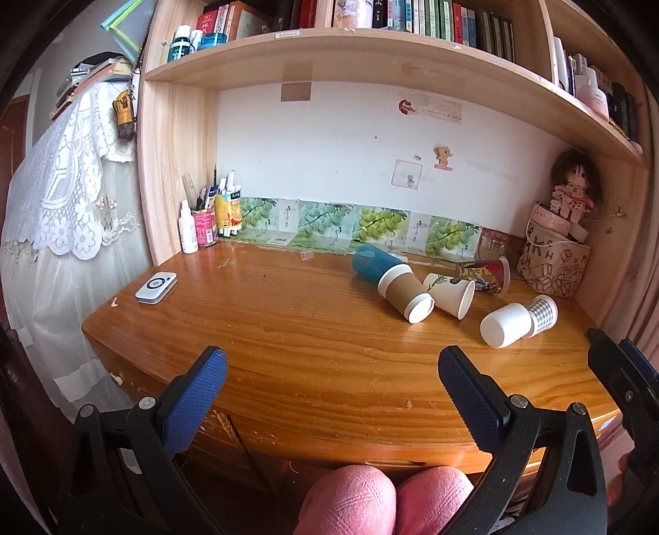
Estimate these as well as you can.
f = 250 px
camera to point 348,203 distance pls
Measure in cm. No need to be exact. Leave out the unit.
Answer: 66
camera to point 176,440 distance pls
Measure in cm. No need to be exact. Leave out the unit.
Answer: 6
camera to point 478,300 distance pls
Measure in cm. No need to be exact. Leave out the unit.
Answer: 46
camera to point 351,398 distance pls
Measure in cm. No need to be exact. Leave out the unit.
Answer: 27
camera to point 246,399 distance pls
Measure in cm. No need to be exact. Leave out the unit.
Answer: 25
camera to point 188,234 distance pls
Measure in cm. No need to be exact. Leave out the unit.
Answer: 56
